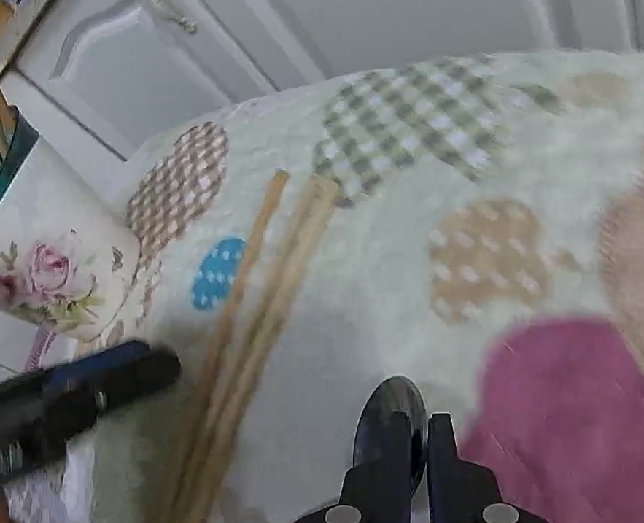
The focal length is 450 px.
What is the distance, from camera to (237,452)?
165mm

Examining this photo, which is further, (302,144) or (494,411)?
(302,144)

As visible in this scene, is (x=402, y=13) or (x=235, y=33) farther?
(x=235, y=33)

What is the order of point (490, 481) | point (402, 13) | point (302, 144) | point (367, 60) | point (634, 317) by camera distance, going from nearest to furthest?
point (490, 481) < point (634, 317) < point (302, 144) < point (402, 13) < point (367, 60)

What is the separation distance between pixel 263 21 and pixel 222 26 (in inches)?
2.28

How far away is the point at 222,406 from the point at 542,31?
1.415ft

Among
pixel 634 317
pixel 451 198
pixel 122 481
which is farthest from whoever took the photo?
pixel 122 481

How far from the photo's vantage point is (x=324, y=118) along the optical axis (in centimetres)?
24.5

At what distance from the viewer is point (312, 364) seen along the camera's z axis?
16.6cm

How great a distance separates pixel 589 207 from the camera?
13.2 cm

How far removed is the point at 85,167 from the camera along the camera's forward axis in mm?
791

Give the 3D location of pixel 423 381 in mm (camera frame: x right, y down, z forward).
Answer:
(32, 38, 138)

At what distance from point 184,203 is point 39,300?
0.378 ft

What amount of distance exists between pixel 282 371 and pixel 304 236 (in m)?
0.063

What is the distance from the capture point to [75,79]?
65.0 centimetres

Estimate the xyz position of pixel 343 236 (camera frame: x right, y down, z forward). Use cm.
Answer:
(0.9, -1.0, 19.0)

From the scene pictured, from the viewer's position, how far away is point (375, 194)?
19.2 centimetres

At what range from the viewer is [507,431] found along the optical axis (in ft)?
0.373

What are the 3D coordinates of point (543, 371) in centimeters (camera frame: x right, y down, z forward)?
(6.4, 3.2, 11.6)

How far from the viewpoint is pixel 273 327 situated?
0.187 metres

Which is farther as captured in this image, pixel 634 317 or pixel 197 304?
pixel 197 304

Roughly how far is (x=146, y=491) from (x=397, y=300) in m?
0.151

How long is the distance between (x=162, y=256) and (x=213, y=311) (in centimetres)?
8.1
